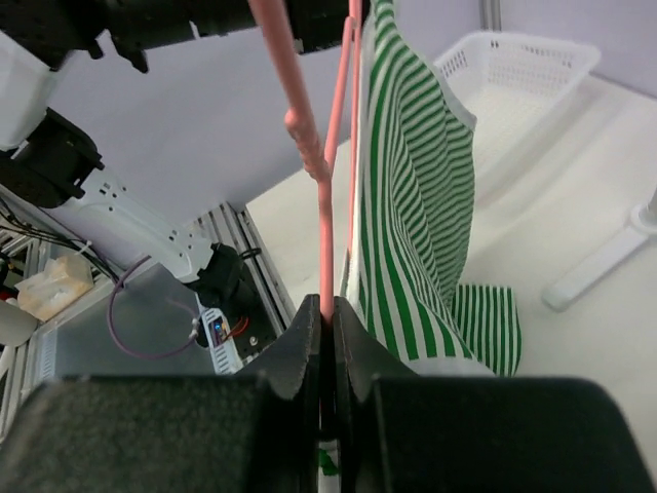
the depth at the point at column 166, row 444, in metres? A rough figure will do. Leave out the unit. 0.03
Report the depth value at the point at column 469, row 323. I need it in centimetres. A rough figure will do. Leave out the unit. 54
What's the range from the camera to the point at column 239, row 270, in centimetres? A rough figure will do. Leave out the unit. 65
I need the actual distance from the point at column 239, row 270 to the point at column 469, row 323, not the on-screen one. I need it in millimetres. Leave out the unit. 357
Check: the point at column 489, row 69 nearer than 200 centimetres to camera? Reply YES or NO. YES
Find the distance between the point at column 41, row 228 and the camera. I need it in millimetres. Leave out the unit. 777
